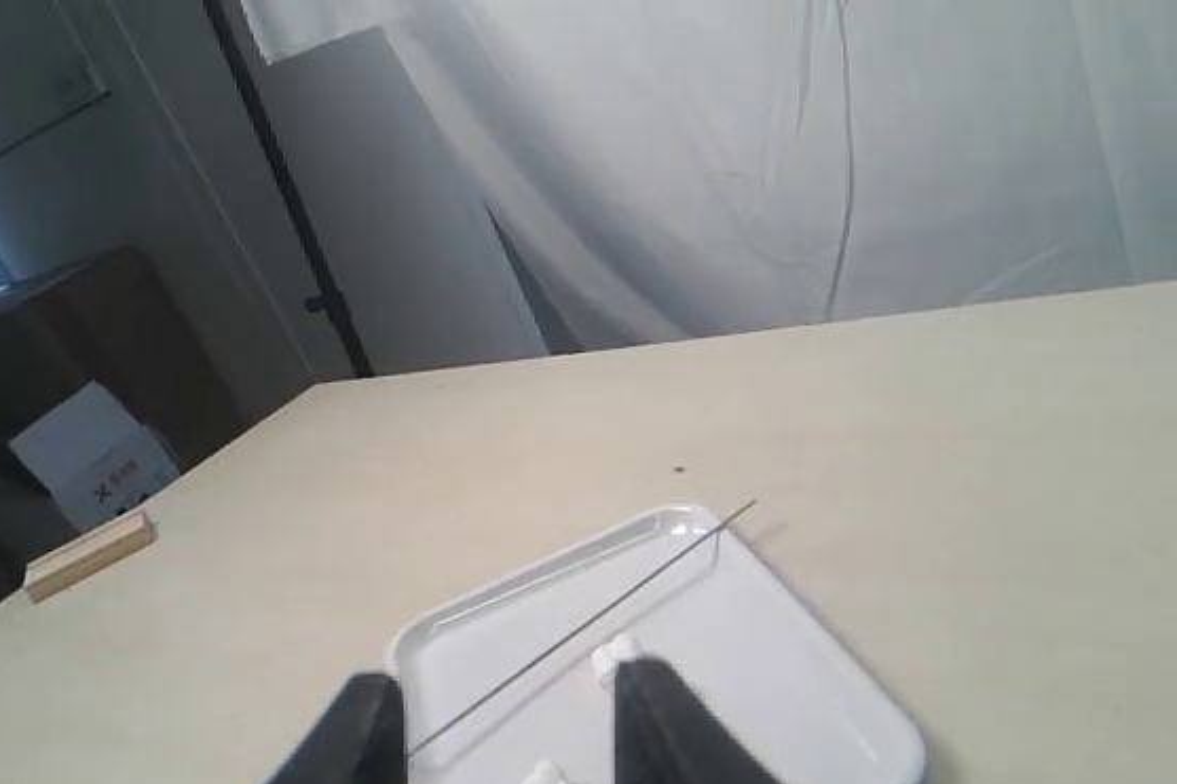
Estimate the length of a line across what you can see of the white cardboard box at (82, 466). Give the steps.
Physical span ≈ 19.6 cm
Edge pixels: (49, 492), (141, 423)
Apparent span = √((141 − 49)² + (492 − 423)²) = 115 px
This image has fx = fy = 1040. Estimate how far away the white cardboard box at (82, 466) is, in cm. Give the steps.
Depth = focal length × physical span ÷ apparent span = 1040 × 19.6 ÷ 115 = 177.3 cm
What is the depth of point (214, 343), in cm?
205.4
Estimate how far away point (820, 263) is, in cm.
89.4
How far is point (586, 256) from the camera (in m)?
1.137
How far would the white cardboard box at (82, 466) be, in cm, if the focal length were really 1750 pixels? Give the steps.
Depth = focal length × physical span ÷ apparent span = 1750 × 19.6 ÷ 115 = 298.3 cm
